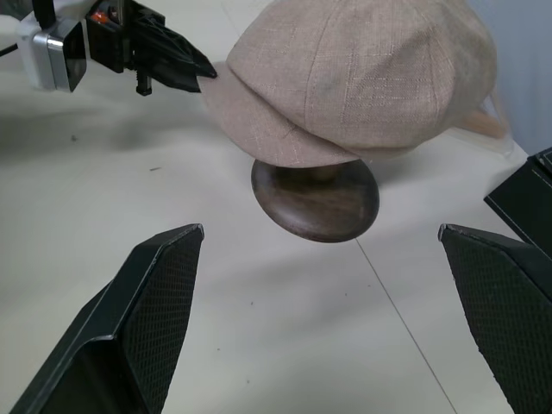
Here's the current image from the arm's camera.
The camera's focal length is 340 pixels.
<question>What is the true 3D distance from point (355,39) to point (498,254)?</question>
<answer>17.2 centimeters.</answer>
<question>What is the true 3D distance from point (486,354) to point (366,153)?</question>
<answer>18.2 centimeters.</answer>
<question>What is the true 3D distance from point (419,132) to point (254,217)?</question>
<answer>19.1 centimeters.</answer>
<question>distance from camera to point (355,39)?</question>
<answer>20.5 centimeters.</answer>
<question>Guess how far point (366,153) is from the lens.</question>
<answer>24.6 centimeters.</answer>
